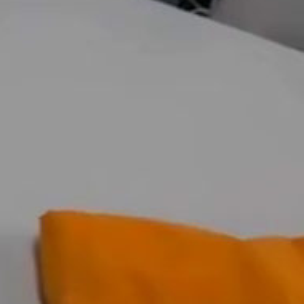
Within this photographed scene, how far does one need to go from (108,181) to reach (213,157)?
11.9cm

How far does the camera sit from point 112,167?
34.7 centimetres

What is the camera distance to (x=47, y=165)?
12.40 inches

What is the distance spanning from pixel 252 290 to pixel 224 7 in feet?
6.837

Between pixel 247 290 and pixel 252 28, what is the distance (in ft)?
7.203

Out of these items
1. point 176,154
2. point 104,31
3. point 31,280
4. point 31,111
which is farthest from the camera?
point 104,31

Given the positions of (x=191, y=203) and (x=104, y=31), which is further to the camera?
(x=104, y=31)

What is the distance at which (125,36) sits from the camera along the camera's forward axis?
52.8 cm

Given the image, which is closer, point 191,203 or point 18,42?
point 191,203

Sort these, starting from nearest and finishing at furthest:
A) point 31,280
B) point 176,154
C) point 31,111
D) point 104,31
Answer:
point 31,280
point 31,111
point 176,154
point 104,31

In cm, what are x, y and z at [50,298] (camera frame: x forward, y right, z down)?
(24.6, -4.9, 7.0)

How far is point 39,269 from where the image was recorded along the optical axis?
251 millimetres

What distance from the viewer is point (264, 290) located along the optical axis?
11.13 inches

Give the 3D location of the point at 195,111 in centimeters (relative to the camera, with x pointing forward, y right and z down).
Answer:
(47.3, 3.6, -3.4)

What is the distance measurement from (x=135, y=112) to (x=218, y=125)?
87 mm

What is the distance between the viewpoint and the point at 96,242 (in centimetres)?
26.4

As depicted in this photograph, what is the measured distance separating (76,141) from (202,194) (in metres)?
0.096

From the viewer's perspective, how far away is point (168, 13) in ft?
2.088

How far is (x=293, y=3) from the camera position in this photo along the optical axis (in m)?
2.352

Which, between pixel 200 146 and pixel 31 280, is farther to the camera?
pixel 200 146

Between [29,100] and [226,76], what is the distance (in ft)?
0.870

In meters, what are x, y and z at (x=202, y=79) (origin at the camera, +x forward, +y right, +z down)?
(0.533, 0.046, -0.068)

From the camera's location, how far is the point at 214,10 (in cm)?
224.9
